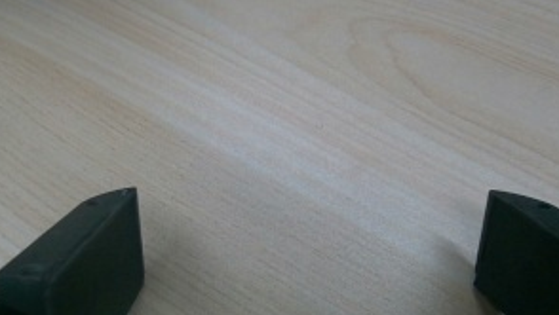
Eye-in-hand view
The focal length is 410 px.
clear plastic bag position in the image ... clear plastic bag not visible
